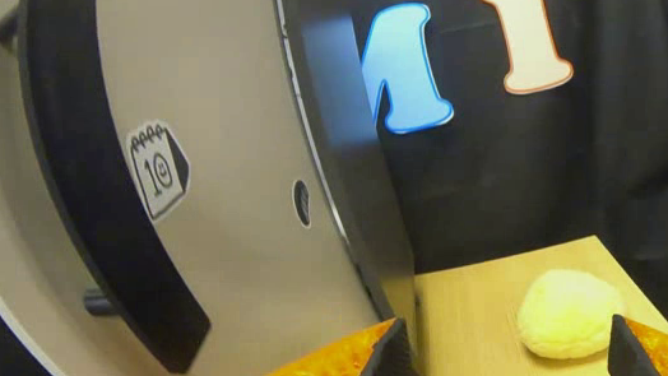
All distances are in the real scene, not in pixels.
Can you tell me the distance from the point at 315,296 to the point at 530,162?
0.66 metres

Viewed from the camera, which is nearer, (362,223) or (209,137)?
(209,137)

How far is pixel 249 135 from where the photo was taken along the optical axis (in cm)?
27.9

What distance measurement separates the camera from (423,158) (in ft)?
2.72

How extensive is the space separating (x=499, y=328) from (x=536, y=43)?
0.66m

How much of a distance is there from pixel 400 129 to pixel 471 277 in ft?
1.24

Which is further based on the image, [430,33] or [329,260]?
[430,33]

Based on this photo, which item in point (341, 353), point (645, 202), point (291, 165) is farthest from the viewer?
point (645, 202)

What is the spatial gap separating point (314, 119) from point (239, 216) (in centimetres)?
16.6

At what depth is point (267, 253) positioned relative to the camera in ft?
0.88

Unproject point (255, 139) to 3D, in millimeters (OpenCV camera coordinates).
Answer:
(-57, -36, 286)

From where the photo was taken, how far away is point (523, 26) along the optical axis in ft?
2.38

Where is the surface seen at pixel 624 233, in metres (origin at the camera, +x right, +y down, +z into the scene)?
(0.662, 0.139, 0.772)

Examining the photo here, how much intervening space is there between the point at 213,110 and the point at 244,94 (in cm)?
4.8

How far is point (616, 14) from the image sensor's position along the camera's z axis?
63.2 cm

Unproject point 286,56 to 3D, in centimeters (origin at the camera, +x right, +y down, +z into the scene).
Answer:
(-5.2, -13.2, 36.3)

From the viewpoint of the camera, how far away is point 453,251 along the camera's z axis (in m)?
0.87

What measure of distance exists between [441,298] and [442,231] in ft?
0.57

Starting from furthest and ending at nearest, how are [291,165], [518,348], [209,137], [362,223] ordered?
[518,348] → [362,223] → [291,165] → [209,137]

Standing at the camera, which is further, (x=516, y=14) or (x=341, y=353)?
(x=516, y=14)

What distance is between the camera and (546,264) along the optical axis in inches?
28.75

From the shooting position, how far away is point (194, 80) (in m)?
0.22

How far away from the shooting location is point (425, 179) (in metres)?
0.84
